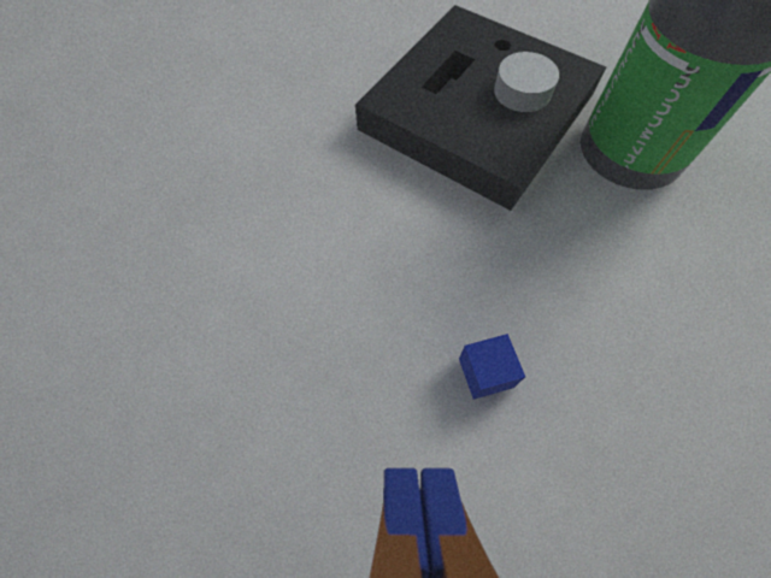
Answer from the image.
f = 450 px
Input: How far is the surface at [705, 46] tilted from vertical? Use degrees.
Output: 0
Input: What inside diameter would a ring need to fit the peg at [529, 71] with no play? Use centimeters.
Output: 3.6
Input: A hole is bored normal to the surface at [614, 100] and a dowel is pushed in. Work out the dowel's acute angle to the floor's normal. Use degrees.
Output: 90
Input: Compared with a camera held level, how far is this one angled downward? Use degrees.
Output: 64
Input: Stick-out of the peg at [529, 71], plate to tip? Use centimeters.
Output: 1.4
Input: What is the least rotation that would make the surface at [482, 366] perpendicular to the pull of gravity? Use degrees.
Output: 0
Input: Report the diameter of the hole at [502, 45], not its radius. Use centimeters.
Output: 1.1
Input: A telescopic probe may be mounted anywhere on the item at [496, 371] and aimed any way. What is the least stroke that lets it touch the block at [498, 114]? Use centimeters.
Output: 8.8
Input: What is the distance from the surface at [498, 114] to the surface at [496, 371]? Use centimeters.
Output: 16.3
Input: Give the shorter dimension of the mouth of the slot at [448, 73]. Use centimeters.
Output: 1.6
